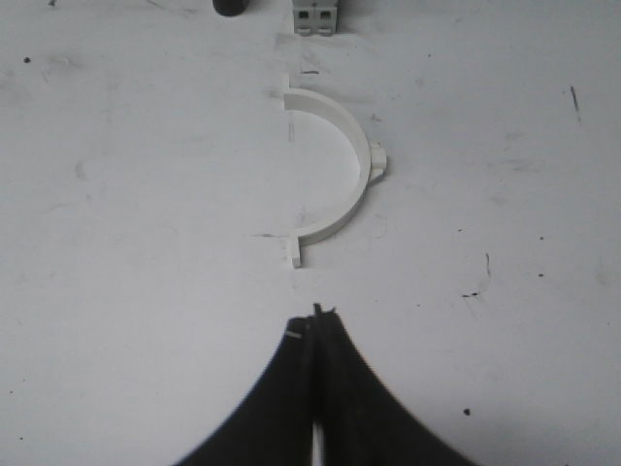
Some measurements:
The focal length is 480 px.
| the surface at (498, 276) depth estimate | 32.5 centimeters |
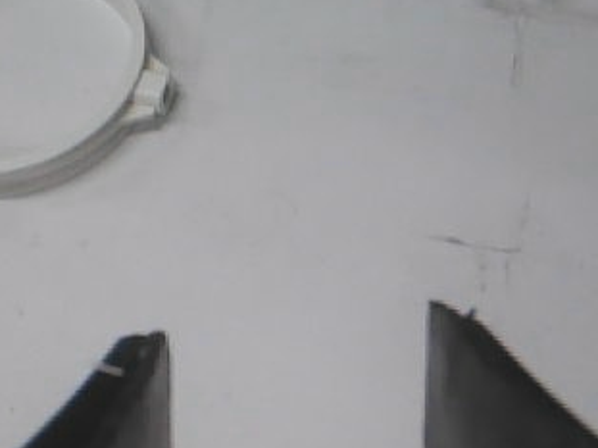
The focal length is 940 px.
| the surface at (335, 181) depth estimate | 38.7 centimeters |
